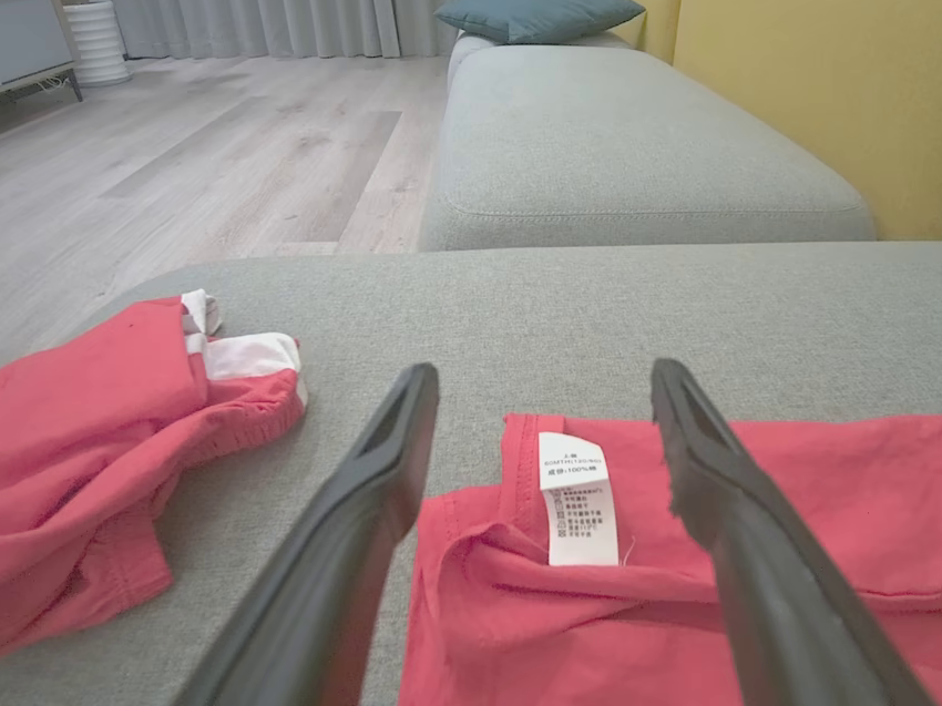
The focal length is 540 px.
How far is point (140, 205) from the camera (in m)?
1.43
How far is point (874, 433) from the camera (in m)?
0.24
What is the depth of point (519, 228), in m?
0.61
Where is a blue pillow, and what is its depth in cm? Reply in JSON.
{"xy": [544, 11], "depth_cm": 152.1}
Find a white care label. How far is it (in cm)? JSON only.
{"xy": [573, 474], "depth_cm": 20.0}
